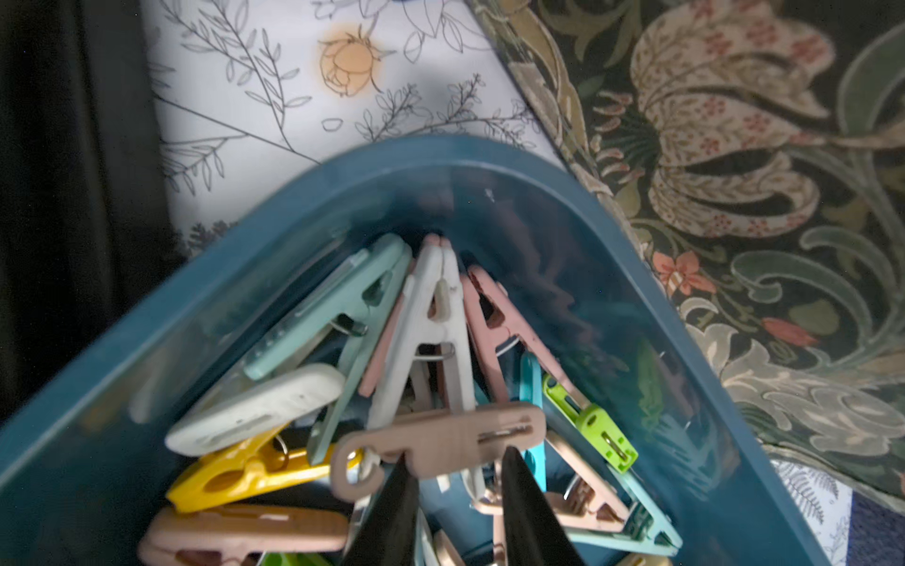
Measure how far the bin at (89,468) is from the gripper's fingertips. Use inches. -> 3.3
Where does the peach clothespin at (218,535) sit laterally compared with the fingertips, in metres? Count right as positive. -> -0.075
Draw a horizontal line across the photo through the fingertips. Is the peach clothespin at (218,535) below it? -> yes
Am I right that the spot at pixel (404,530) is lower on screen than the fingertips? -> yes
